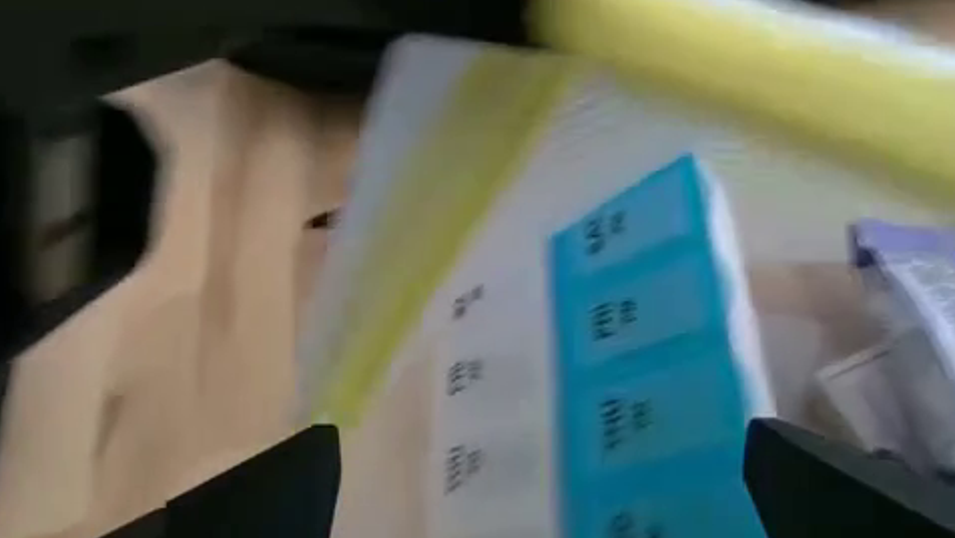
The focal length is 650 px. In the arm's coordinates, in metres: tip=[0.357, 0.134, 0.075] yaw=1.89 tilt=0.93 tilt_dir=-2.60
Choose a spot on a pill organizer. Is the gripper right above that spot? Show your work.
Pill organizer: pixel (651, 440)
Where the gripper would land: (587, 509)
Gap right in the picture ≈ 0.015 m
Gap up in the picture ≈ 0.012 m
Picture right, in the arm's axes = (cos(yaw), sin(yaw)) = (cos(1.89), sin(1.89)) = (-0.314, 0.949)
Picture up, in the arm's axes = (-sin(yaw), cos(yaw)) = (-0.949, -0.314)
Move = gap right × picture right + gap up × picture up = 0.015 × (-0.314, 0.949) + 0.012 × (-0.949, -0.314) = (-0.016, 0.010) m
New position = tip + move = (0.357, 0.134) + (-0.016, 0.010) = (0.341, 0.144) m
Length of the move = √((-0.016)² + 0.010²) = 0.019 m
Lined up (within 0.02 m)? 0.019 < 0.02, so yes
